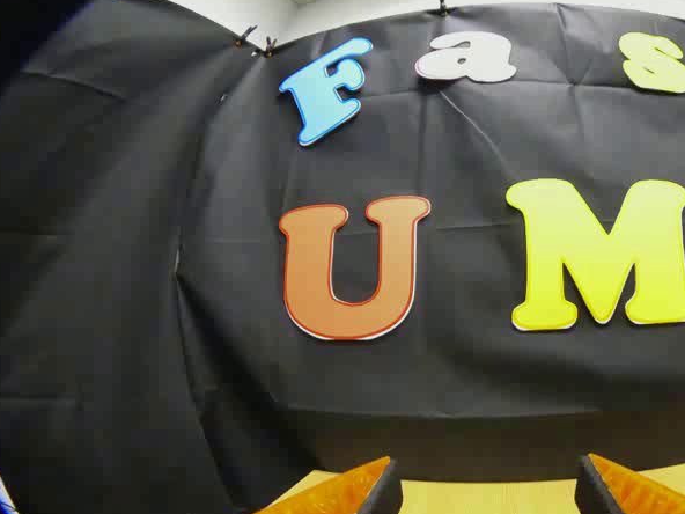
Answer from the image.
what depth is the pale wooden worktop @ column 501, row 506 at That's 41.8 cm.
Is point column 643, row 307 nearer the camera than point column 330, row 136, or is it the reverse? Point column 643, row 307 sits closer.
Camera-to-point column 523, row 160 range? About 52.3 cm.
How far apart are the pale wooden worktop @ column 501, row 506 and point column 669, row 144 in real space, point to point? I get 77.6 cm.
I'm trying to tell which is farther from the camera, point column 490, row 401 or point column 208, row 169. That's point column 208, row 169.
